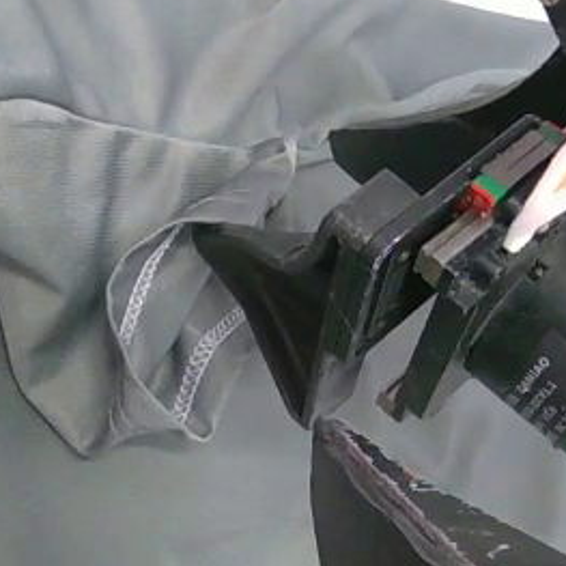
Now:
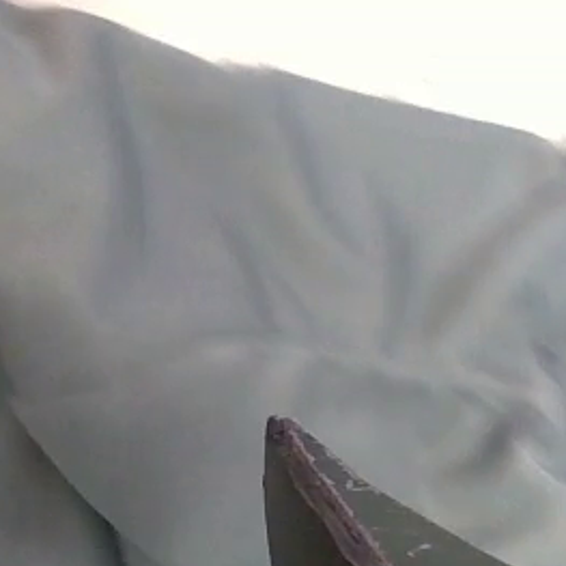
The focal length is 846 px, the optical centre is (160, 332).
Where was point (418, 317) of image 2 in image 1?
[189, 98]
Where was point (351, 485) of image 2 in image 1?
on the gripper
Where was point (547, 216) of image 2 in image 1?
[271, 20]
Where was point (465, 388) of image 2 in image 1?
[238, 153]
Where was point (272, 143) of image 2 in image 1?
out of view
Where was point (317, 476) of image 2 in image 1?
on the gripper
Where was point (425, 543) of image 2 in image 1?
on the gripper
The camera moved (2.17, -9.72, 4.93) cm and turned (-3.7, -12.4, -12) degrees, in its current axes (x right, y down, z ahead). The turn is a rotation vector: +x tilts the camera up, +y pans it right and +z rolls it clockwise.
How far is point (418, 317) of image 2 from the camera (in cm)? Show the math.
Same point in image 1: (189, 98)
Lens distortion: small
With the camera's turn undone = (189, 98) rotated by (3.7, 12.4, 12) degrees = (436, 60)
Disparity in y = 60 - 317 = -257 px
Pixels from centre = 60 - 332 = -272 px
Depth = (focal length × move down - pixels from centre × move ahead) / disparity = (846 × (-9.72) - (-272) × 4.93) / (-257) = (-8223.12 - (-1340.96)) / (-257) = -6882.16 / (-257) = 26.8 cm
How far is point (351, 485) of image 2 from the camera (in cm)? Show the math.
Same point in image 1: it moves with the camera, so can't triangulate
Depth by eye ≈ 10.9 cm
